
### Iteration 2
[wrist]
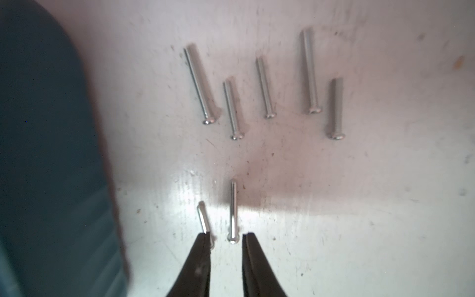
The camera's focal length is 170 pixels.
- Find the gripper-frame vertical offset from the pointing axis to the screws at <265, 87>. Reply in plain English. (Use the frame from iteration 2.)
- It's 3 inches up.

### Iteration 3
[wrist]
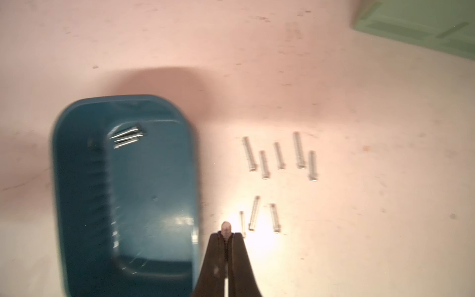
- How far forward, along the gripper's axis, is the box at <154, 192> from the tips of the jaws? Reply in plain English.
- Approx. 5 inches.

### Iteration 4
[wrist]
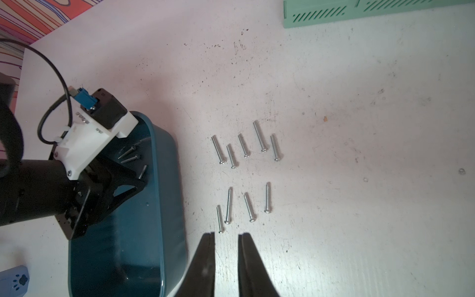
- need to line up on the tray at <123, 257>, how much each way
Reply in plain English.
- It needs 7 inches to the left and 7 inches down.
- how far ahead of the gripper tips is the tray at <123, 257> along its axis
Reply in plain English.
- 4 inches in the pointing direction.
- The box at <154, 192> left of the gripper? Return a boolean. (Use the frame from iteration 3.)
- True
